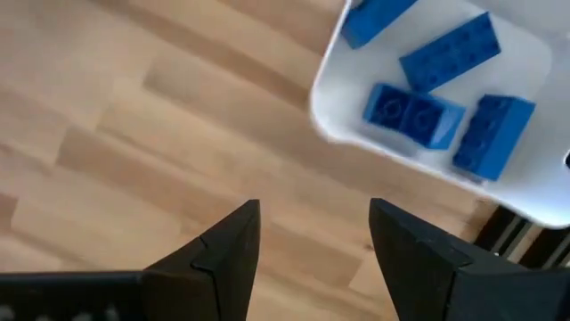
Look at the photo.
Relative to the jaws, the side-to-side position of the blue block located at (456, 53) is 11.4 cm to the right.
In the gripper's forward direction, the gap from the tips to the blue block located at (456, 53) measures 13.5 cm.
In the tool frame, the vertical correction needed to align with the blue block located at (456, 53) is 5.6 cm up.
